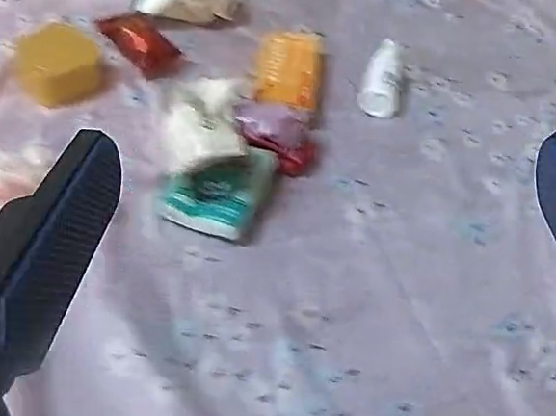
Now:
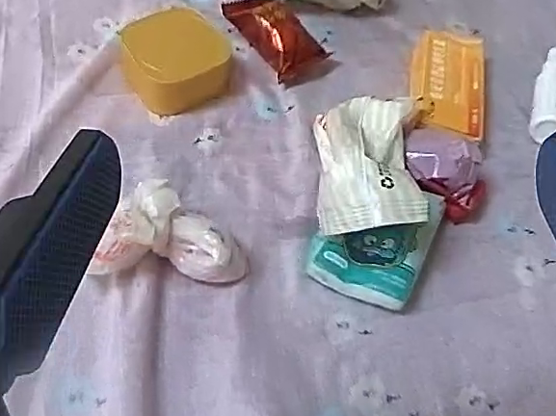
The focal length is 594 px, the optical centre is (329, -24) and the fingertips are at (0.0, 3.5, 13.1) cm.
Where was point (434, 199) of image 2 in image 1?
[265, 154]
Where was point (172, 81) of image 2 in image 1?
[51, 73]
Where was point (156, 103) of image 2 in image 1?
[44, 99]
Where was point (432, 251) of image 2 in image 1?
[269, 198]
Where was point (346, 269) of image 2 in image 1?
[192, 207]
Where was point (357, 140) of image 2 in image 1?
[195, 109]
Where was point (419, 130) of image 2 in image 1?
[255, 103]
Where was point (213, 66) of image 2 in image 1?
[84, 64]
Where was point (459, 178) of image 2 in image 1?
[284, 136]
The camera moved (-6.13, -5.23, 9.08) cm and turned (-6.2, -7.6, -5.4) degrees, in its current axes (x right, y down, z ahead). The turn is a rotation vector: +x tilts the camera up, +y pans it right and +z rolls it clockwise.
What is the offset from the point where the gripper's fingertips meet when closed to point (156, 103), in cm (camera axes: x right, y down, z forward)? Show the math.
Match in image 1: (44, 99)
Lens distortion: noticeable, but triangulation still works here
Without the rotation = (44, 99) rotated by (6.2, 7.6, 5.4) degrees = (132, 7)
Parallax in y = 7 − 103 = -96 px
Pixels from centre = 7 − (-24) = 31 px
Depth = (focal length × move down − pixels from centre × move ahead) ÷ parallax = (594 × (-5.23) − 31 × 9.08) ÷ (-96) = (-3106.62 − 281.48) ÷ (-96) = -3388.1 ÷ (-96) = 35.3 cm
Right of the camera ≈ -10.8 cm
Down from the camera ≈ 7.9 cm
Offset = (right, down, depth) − fingertips = (-10.8, 7.9, 35.3) − (0.0, 3.5, 13.1) = (-10.8, 4.4, 22.2) cm
Between the fingers? no
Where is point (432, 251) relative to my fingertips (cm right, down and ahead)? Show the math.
Match in image 1: (269, 198)
Lens distortion: too large to triangulate
Estimated depth ≈ 31.9 cm
Right of the camera ≈ 6.0 cm
Down from the camera ≈ 16.2 cm
Offset = (right, down, depth) − fingertips = (6.0, 16.2, 31.9) − (0.0, 3.5, 13.1) = (6.0, 12.7, 18.8) cm
Between the fingers? no
